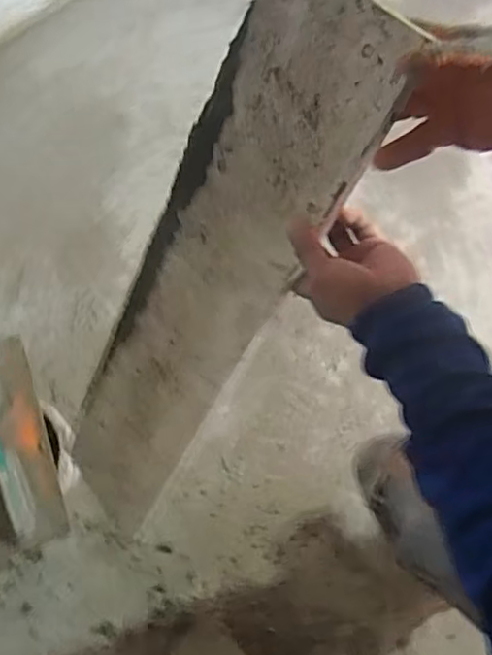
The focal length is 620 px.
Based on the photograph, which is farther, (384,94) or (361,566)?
(361,566)

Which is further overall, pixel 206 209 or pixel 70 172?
pixel 70 172

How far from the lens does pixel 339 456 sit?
4.091ft

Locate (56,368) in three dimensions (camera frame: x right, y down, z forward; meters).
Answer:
(-0.386, 0.076, 1.294)

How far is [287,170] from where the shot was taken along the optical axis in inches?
19.45

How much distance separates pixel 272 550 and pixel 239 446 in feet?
0.61

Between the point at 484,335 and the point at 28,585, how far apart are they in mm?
986

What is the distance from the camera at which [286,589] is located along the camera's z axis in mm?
1196

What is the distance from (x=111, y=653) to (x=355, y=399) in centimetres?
60.1

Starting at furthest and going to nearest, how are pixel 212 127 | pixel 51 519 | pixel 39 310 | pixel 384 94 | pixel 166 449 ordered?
pixel 39 310
pixel 51 519
pixel 166 449
pixel 212 127
pixel 384 94

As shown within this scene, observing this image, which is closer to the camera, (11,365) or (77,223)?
(11,365)

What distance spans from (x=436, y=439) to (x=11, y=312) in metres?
1.09

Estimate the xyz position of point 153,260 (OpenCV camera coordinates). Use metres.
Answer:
(-0.096, -0.071, 0.639)

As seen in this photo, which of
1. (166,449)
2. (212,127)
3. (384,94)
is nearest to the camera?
(384,94)

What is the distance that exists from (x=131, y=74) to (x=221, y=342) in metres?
1.08

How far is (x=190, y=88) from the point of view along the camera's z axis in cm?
140.0

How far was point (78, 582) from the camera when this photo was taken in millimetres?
1225

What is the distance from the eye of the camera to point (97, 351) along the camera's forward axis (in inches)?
51.37

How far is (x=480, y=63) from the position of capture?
36.8 cm

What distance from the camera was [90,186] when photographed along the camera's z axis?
136.8cm

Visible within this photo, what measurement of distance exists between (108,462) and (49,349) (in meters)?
0.57

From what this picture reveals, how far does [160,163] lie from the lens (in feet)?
4.56

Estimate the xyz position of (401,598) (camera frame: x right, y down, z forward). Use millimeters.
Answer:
(271, 461, 1182)
